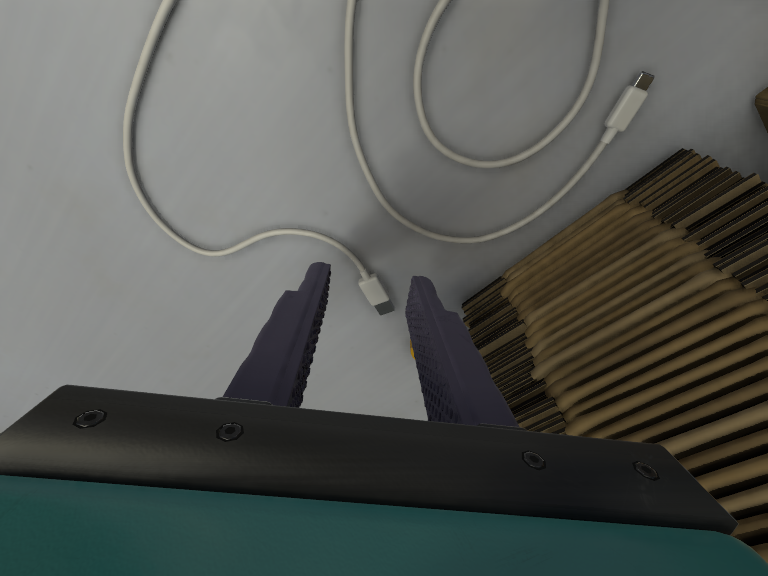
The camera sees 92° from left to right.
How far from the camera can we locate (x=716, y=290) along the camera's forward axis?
0.502 feet

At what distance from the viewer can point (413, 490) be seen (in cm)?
6.2

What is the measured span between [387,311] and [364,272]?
0.130 feet

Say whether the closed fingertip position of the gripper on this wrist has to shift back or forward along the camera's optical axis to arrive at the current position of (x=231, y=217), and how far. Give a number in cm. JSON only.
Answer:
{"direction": "forward", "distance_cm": 3.2}

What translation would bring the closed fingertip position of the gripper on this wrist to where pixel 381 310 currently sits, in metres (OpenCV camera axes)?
(0.006, 0.016, 0.071)

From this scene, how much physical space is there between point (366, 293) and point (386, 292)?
0.015 m

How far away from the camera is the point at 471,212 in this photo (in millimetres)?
237

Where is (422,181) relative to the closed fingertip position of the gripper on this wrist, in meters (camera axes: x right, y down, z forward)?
(0.032, -0.066, 0.017)

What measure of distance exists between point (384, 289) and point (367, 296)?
0.045 ft

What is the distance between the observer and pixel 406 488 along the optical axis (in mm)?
62

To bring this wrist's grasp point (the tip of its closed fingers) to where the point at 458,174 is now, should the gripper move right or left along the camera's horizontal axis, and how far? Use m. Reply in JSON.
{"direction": "right", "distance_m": 0.053}

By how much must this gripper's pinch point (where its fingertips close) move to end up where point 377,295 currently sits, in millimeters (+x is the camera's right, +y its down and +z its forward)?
(4, 5, 61)

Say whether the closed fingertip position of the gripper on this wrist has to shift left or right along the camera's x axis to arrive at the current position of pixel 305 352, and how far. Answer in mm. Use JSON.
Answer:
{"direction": "left", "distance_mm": 18}

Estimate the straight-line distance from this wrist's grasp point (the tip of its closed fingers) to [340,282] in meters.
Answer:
0.068

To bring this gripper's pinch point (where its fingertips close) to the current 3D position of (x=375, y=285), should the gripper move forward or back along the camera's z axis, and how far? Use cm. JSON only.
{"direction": "forward", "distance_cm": 5.5}

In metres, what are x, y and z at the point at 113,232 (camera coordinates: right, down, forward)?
(-0.182, -0.037, 0.247)

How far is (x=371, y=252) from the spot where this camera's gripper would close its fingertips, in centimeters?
5.4

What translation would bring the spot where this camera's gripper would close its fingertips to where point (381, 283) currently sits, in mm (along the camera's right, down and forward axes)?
(7, -4, 57)

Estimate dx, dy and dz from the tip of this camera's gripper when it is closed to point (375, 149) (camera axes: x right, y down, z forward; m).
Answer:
(0.003, -0.081, 0.005)

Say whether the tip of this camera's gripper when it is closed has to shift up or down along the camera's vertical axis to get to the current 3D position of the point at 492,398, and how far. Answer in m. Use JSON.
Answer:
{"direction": "down", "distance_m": 0.032}
